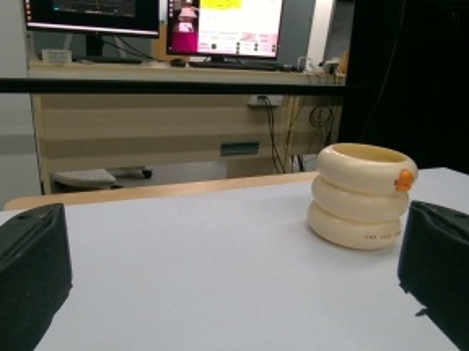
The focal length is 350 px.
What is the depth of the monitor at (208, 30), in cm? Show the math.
Physical span ~ 59.7 cm
Edge pixels: (168, 30), (279, 30)
Apparent span = 279 - 168 = 111 px
Depth = focal length * physical span / apparent span = 350 * 59.7 / 111 = 188.2 cm
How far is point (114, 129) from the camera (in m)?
1.479
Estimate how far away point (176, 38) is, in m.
1.748
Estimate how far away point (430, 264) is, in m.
0.078
